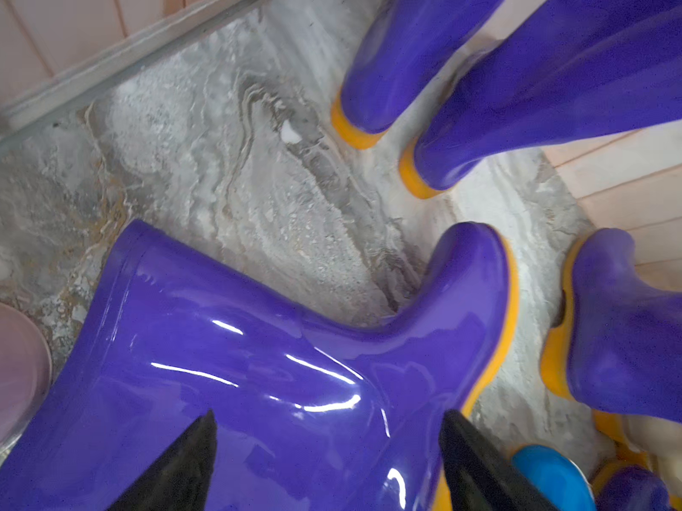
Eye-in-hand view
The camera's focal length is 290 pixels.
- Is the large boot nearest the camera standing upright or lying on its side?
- It is lying on its side.
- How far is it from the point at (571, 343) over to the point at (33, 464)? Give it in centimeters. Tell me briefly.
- Around 46.5 cm.
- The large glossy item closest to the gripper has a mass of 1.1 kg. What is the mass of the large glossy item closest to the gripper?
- Its mass is 1.1 kg.
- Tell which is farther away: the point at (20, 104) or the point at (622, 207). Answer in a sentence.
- That would be the point at (622, 207).
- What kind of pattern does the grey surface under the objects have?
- Marble-like swirls and veins
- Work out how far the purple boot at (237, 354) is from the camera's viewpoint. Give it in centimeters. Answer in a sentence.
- The depth is 17.9 cm.
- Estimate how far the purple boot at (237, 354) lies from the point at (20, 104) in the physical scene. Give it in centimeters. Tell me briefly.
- About 21.0 cm, straight-line.
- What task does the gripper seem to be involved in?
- Handling or picking up boots
